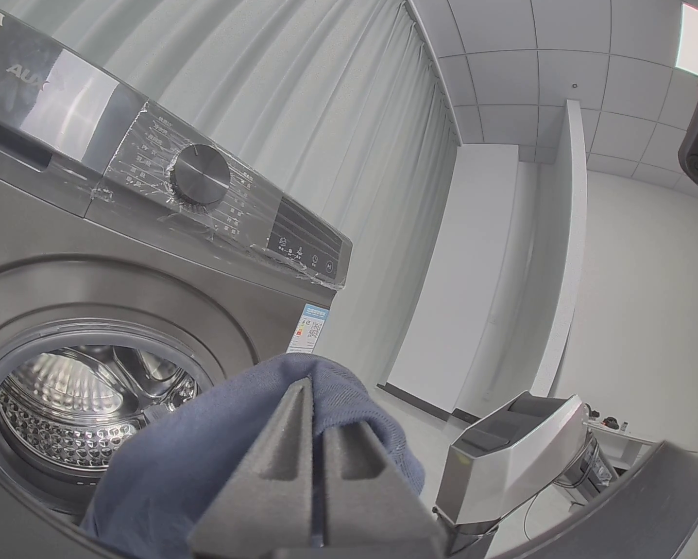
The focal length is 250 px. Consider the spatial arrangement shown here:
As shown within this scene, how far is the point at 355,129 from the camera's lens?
1.168 m

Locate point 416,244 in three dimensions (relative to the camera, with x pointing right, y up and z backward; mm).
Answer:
(577, 290, -2143)

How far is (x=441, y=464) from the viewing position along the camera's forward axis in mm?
1342

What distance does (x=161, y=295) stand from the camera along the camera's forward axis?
217mm

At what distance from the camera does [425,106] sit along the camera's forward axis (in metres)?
1.796

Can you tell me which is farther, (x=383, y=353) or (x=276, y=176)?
(x=383, y=353)

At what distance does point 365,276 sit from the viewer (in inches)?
62.64

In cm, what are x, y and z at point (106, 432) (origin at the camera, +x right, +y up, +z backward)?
(-50.7, -36.0, -35.5)

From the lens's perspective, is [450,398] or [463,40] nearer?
[463,40]

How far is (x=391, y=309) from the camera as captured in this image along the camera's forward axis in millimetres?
2054

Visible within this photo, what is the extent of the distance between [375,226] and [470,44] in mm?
1792

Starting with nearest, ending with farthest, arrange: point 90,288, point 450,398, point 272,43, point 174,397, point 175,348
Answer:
point 90,288 < point 175,348 < point 174,397 < point 272,43 < point 450,398

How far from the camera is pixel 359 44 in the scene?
40.58 inches

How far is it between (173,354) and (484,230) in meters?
2.747

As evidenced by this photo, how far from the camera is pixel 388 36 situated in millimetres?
1208

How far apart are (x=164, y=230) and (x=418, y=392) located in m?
2.518

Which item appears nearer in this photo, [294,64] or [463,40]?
[294,64]

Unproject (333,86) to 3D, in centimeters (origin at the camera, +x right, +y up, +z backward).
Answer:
(-4.5, 89.8, -98.0)

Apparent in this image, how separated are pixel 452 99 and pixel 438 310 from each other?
85.06 inches

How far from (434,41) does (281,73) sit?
176.3 cm

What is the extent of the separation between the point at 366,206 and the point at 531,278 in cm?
201.2

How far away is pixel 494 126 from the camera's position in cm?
230.8

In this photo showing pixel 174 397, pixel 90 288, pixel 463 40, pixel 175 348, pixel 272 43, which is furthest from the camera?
pixel 463 40
